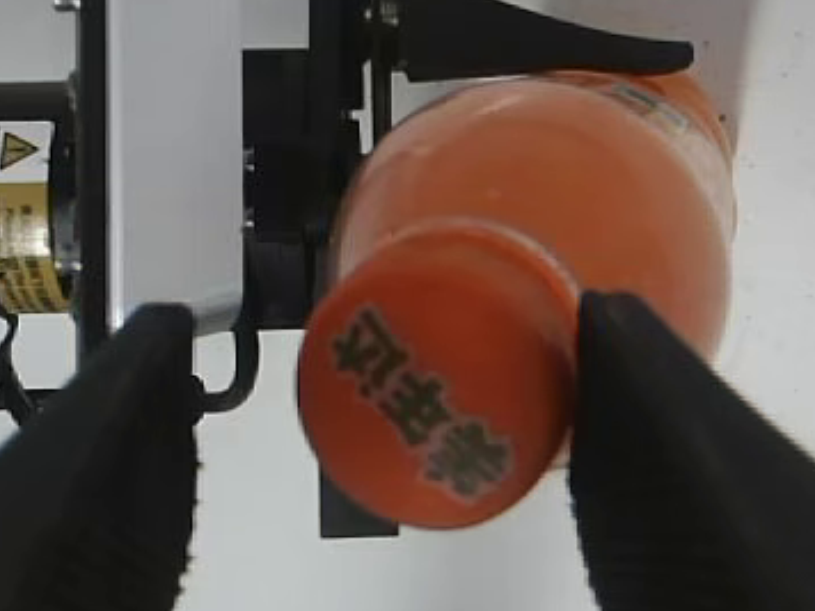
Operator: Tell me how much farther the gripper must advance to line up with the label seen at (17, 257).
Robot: 11 cm
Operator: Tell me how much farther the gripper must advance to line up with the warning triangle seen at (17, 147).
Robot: 12 cm
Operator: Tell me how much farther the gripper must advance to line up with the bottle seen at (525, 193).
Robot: 3 cm
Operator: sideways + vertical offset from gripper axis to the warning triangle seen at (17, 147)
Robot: left 8 cm, down 3 cm
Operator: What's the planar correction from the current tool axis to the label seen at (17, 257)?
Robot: left 8 cm, down 5 cm
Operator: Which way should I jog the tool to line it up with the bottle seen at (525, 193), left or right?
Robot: right
